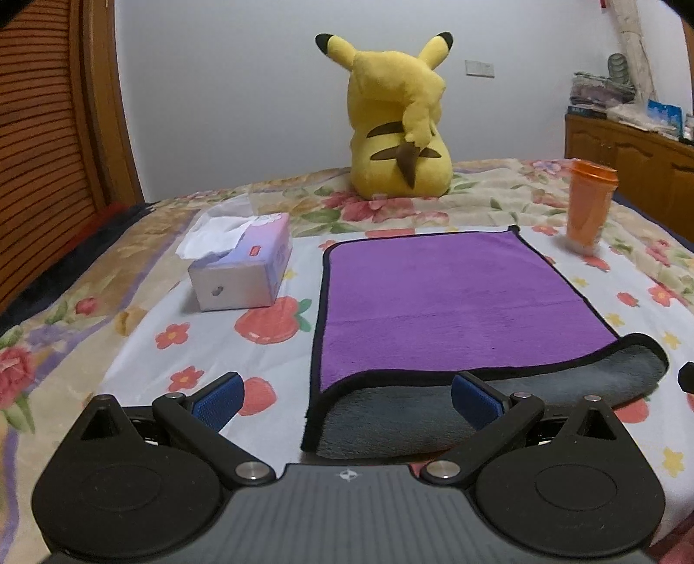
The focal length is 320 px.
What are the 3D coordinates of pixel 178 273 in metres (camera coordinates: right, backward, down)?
(-0.253, -0.440, -0.035)

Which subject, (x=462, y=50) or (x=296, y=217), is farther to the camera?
(x=462, y=50)

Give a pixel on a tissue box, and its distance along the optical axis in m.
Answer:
(243, 269), 0.301 m

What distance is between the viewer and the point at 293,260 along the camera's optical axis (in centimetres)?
40.9

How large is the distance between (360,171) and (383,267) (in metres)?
0.349

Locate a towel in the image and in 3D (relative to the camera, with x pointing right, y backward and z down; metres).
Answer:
[452,295], at (0.104, -0.304, -0.001)

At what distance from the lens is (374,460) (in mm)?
172

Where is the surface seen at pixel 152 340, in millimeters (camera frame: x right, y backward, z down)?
(-199, -287, 46)

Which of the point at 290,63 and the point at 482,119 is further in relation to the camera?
the point at 482,119

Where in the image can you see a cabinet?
[633,159]

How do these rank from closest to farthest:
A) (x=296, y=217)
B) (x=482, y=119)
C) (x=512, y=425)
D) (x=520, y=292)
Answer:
(x=512, y=425)
(x=520, y=292)
(x=296, y=217)
(x=482, y=119)

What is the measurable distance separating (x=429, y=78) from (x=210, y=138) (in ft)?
3.918

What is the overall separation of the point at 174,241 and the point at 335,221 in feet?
1.006

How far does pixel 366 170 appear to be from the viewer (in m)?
0.618

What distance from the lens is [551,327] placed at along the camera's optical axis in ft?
0.809

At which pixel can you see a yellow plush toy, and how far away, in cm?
[399, 125], 57.8 cm

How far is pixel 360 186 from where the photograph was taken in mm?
652

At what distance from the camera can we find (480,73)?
1227 mm

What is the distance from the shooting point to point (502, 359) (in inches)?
8.83

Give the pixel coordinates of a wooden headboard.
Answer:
[47, 143]

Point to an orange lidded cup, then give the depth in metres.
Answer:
[587, 204], 0.329 metres

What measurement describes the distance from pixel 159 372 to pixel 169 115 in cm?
154.4

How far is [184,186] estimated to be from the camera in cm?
142.6
